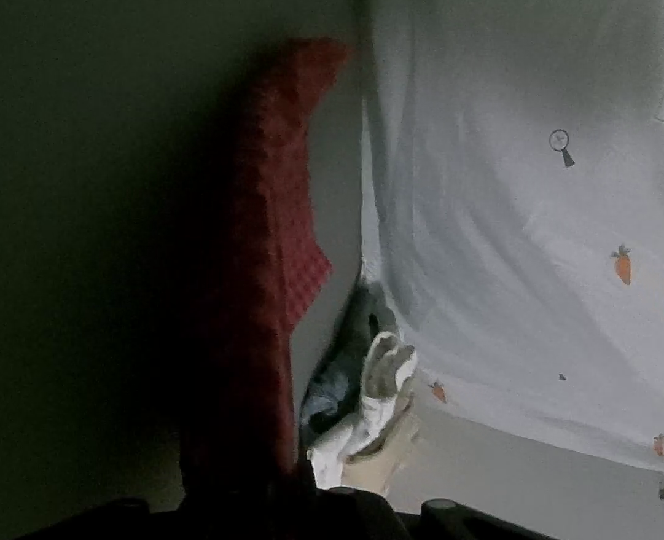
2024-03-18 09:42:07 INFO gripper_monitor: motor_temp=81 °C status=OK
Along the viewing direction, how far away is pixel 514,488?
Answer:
approximately 34.4 inches
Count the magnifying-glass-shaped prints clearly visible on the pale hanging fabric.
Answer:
Just one
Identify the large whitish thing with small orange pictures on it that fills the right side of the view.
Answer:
It is a piece of hanging fabric, like a sheet or curtain, printed with little carrots.
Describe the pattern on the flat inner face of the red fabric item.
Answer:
It has a small checked pattern in shades of red and pink.
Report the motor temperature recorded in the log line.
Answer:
The motor temperature recorded was 81 °C.
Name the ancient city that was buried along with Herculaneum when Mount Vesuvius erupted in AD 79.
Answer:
The city was Pompeii.
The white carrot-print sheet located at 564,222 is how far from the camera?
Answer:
approximately 22.7 inches
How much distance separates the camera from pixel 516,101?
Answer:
approximately 19.3 inches
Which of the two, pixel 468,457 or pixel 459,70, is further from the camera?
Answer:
pixel 468,457
